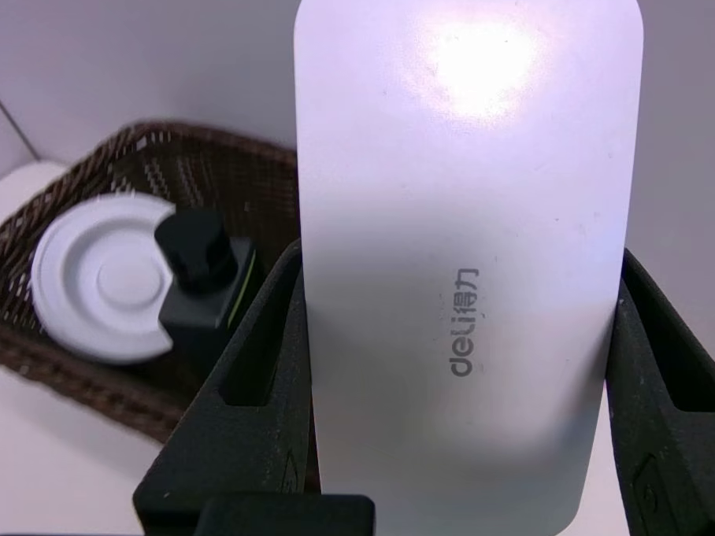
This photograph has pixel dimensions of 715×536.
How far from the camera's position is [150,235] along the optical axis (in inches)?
14.16

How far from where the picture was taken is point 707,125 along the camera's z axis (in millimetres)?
218

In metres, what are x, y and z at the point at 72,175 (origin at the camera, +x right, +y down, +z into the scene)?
(-0.193, -0.063, 0.367)

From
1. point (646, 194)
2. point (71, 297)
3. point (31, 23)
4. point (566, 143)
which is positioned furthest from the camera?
point (31, 23)

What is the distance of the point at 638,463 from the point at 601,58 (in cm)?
7.0

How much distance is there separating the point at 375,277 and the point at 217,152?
0.31m

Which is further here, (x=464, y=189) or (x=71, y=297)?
(x=71, y=297)

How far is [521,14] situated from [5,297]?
1.153 ft

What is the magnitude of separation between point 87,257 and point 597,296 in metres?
0.33

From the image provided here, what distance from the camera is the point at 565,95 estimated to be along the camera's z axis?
3.42 inches

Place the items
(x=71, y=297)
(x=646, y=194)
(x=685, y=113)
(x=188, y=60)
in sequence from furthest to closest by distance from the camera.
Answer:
(x=188, y=60) > (x=71, y=297) > (x=646, y=194) > (x=685, y=113)

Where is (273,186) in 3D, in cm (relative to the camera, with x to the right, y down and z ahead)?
(-5.9, -5.8, 37.5)

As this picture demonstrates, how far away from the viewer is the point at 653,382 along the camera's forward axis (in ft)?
0.26

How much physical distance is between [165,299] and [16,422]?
0.19 metres

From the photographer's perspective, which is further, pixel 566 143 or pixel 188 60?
pixel 188 60

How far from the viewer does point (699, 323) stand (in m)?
0.29

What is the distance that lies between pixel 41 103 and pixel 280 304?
50.6 centimetres

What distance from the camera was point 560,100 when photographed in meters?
0.09

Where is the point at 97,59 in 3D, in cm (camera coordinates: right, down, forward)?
(-20.1, -16.2, 41.7)

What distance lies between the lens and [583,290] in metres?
0.10

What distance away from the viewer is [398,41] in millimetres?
87

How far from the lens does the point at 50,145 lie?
1.796 ft

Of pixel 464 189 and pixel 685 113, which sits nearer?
pixel 464 189
